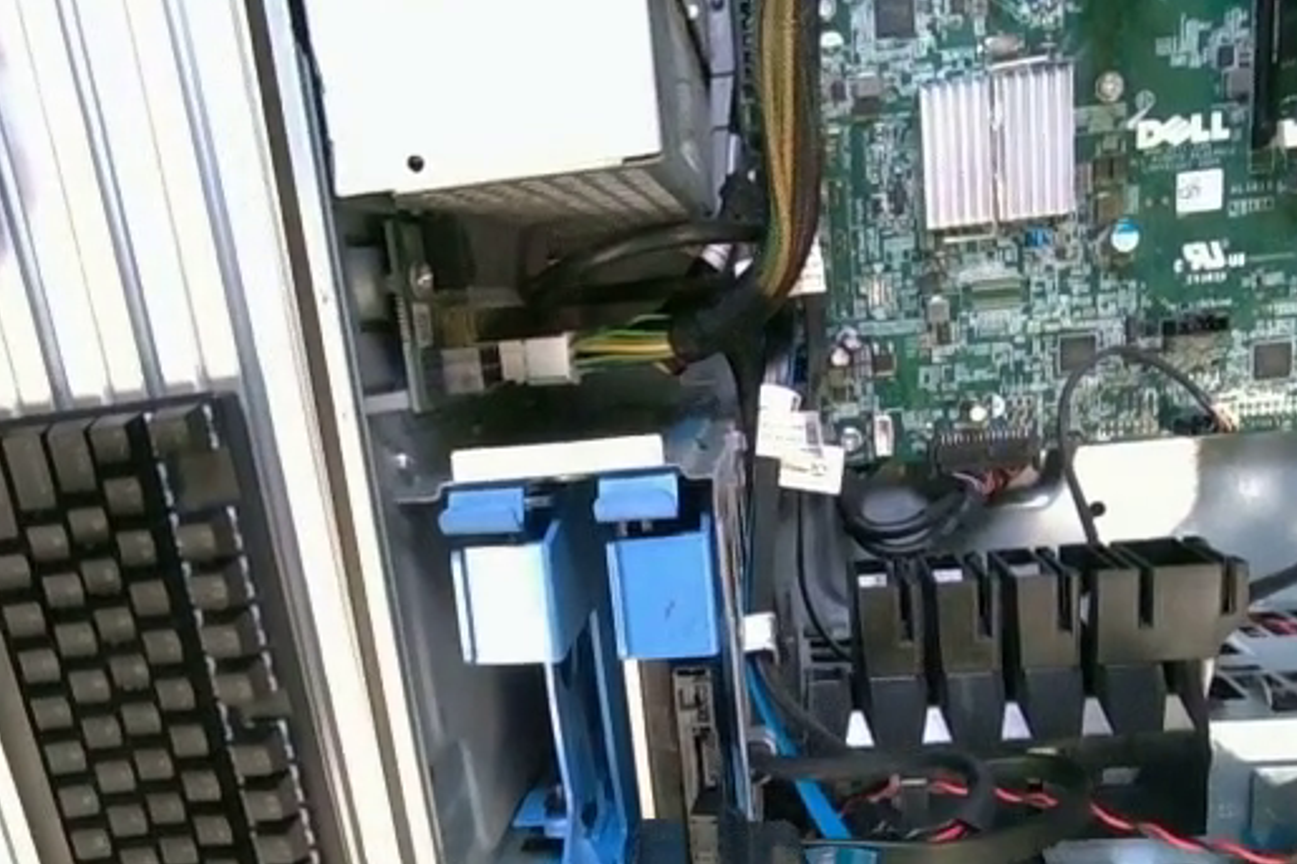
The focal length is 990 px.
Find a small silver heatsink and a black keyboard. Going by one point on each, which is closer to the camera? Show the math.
Small silver heatsink: at (1001, 127), depth ~ 29.6 cm
Black keyboard: at (132, 638), depth ~ 37.5 cm
Compare the depths: 29.6 < 37.5
Answer: small silver heatsink
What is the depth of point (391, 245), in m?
0.209
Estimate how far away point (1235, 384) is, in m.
0.312
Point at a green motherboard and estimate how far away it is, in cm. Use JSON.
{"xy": [1235, 215], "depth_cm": 30.0}
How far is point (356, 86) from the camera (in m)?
0.182
